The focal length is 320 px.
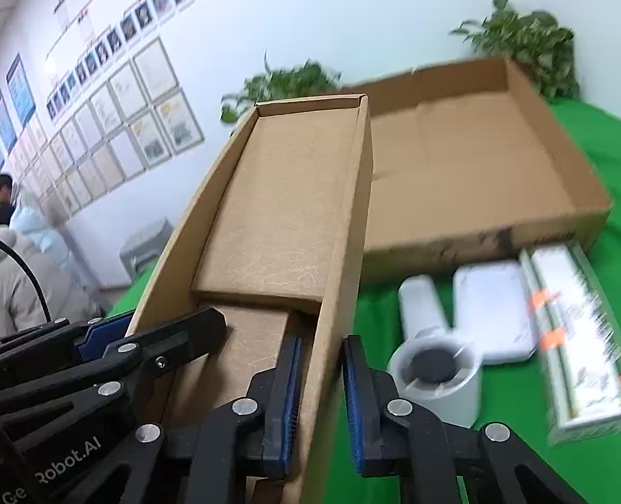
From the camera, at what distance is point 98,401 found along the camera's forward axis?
64 millimetres

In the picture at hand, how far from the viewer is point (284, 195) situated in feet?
0.576

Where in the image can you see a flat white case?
(494, 311)

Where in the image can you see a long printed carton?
[583,337]

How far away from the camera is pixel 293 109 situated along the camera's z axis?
213 mm

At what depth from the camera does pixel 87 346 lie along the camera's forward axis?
0.107 metres

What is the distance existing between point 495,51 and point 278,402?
1.269 m

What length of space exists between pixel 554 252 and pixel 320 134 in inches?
9.56

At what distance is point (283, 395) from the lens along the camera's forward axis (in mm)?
82

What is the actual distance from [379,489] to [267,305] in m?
0.154

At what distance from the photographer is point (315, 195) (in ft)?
0.557

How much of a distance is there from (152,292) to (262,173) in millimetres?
96

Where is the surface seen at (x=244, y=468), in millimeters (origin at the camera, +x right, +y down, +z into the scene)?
(-16, 52, 64)

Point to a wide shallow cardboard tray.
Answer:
[469,169]

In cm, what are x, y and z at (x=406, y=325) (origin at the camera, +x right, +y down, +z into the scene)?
(8.6, 6.6, 27.9)

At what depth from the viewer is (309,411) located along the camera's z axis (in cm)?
8.6

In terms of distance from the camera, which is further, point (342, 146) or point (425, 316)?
point (425, 316)

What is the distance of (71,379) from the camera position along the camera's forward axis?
0.072 metres

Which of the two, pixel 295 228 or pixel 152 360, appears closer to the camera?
pixel 152 360

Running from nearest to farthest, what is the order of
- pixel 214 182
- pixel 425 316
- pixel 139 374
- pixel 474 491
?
pixel 474 491, pixel 139 374, pixel 214 182, pixel 425 316
